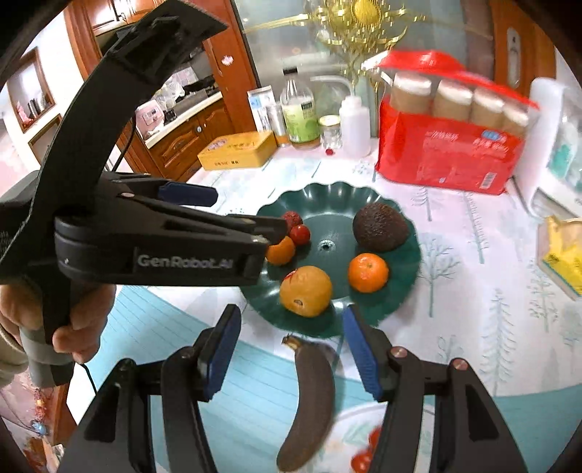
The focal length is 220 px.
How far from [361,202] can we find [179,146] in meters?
1.314

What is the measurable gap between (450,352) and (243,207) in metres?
0.390

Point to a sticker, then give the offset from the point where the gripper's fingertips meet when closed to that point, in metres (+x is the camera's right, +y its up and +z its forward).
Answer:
(298, 302), offset (0.005, -0.016, 0.091)

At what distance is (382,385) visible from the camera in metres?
0.063

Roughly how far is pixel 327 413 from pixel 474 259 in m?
0.276

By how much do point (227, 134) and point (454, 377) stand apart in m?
1.862

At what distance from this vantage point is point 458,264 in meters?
0.241

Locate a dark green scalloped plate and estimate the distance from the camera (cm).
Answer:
[403, 291], 22.0 cm

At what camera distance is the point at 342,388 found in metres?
0.194

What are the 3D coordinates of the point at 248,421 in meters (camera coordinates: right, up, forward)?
(-0.047, -0.186, 0.187)

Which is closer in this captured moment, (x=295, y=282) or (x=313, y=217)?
(x=295, y=282)

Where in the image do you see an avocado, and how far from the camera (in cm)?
(380, 227), 24.4 cm

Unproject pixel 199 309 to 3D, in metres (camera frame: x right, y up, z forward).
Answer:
(-0.130, -0.083, 0.286)

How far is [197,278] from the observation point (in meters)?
0.075

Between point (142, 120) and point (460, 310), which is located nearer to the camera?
point (460, 310)

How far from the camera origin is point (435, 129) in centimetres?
23.5

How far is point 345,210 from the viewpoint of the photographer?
32.8 centimetres

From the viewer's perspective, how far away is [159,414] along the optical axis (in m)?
0.196

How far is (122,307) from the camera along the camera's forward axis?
1.034 ft

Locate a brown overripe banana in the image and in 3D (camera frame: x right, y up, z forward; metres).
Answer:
(312, 399), at (0.019, -0.137, 0.170)

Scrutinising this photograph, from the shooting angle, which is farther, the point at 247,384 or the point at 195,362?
the point at 247,384
